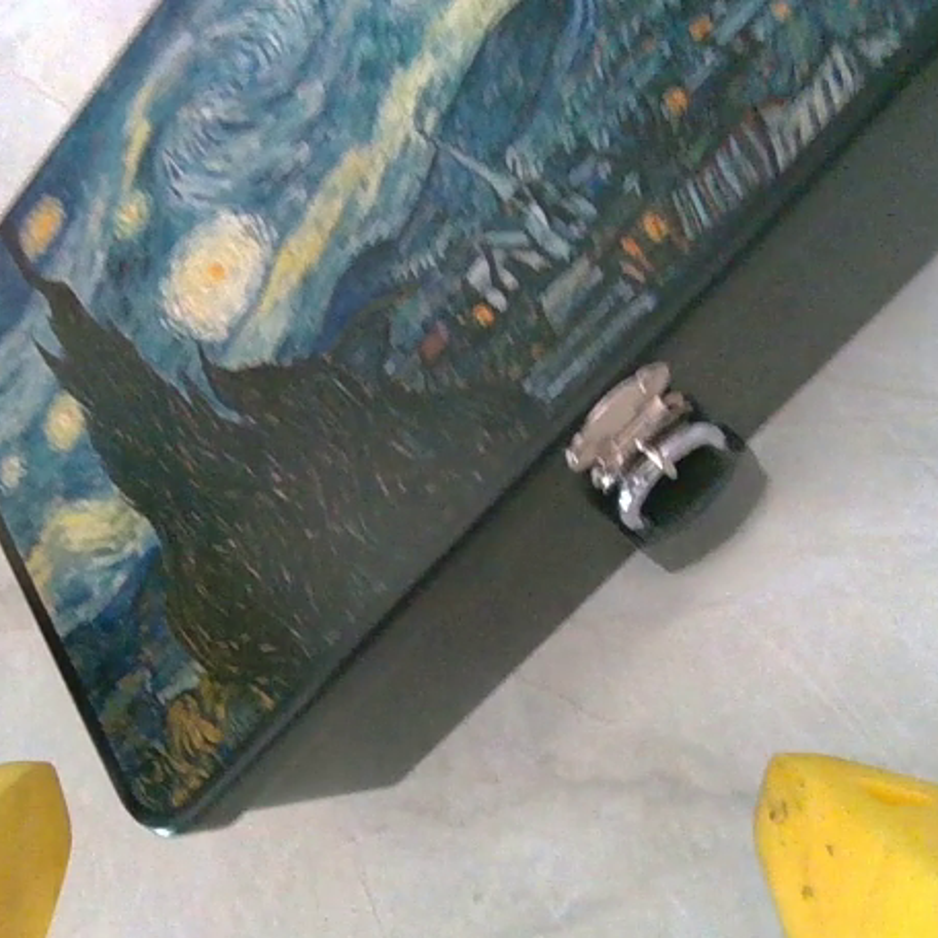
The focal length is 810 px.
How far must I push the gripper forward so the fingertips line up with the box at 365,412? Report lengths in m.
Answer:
0.076 m
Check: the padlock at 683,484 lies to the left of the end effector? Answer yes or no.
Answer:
no
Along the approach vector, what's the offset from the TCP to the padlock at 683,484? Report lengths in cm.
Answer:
6.5 cm
